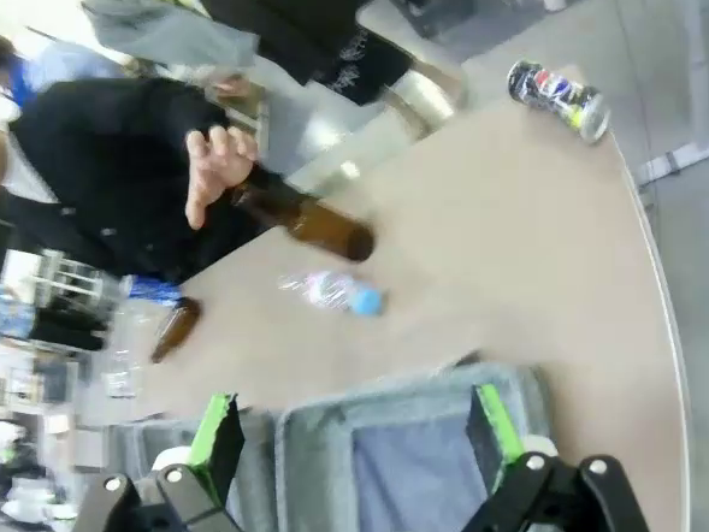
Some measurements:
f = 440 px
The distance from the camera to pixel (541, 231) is 41.1 cm.
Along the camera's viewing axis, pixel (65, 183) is 72.8 cm out.
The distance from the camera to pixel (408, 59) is 157.8 cm.
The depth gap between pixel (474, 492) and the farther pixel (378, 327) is 15.1 cm.
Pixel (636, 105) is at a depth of 114.6 cm.
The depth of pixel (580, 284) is 36.9 cm.
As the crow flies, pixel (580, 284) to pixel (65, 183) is 89.0 cm.
